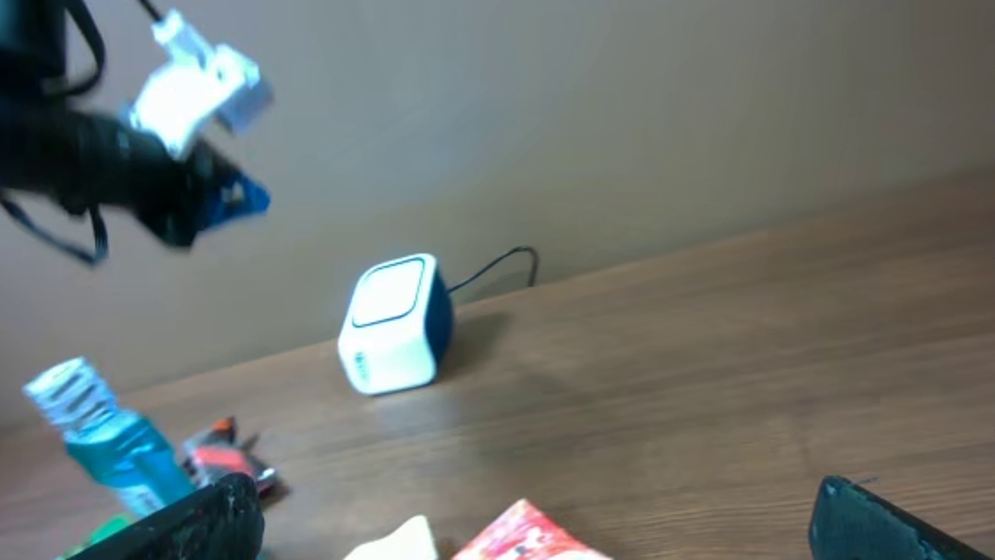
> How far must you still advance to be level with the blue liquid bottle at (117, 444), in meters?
About 0.188 meters.
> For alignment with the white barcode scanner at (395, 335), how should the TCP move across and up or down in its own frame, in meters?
Go 0.130 meters left and 0.178 meters down.
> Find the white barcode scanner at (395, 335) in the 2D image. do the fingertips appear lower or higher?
The fingertips are lower in the 2D image.
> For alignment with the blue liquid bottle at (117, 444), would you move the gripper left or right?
For the blue liquid bottle at (117, 444), it's left.
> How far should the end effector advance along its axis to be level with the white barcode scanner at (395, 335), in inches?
Approximately 15.0 inches.
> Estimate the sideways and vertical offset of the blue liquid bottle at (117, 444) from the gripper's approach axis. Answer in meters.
Move the gripper 0.245 meters left and 0.145 meters down.
